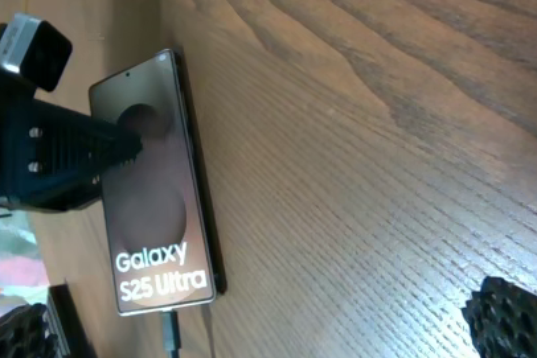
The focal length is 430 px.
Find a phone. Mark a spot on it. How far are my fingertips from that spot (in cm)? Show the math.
Where the fingertips would meet: pixel (242, 330), depth ≈ 9.5 cm
Phone: pixel (160, 255), depth ≈ 27.3 cm
Ahead = object depth - fingertip depth = 27.3 - 9.5 = 17.8 cm
Right of the fingertips ≈ -5.2 cm
Down from the fingertips ≈ 1.8 cm
Distance = sqrt(ahead^2 + right^2 + down^2) = sqrt(17.8^2 + (-5.2)^2 + 1.8^2) = 18.6 cm
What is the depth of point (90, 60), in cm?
42.9
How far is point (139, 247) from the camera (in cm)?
28.4
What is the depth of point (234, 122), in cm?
23.7
